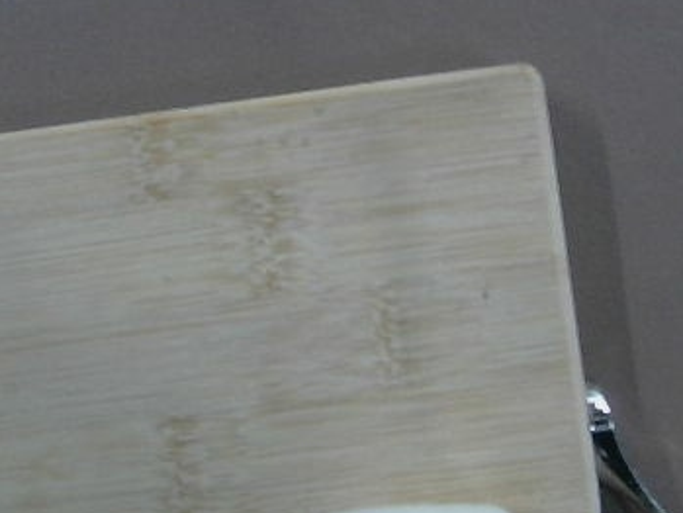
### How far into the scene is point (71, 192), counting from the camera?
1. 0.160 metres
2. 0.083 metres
1. 0.160 metres

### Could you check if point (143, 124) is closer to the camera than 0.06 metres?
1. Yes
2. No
2. No

